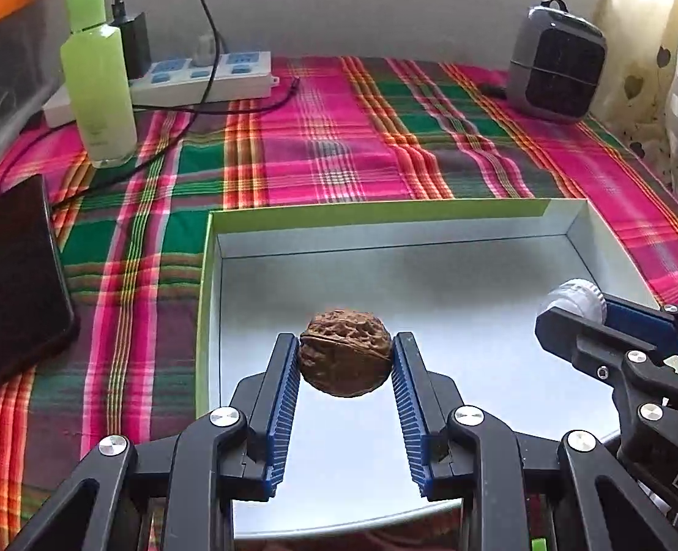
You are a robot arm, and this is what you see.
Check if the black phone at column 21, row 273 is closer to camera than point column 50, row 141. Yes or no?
yes
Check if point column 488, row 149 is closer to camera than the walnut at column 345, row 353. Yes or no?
no
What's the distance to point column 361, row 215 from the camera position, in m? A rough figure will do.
0.19 m
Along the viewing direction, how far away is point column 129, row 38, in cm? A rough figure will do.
27 cm
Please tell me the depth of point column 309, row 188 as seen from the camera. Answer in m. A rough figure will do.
0.25 m
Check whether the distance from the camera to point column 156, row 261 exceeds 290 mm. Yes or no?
no
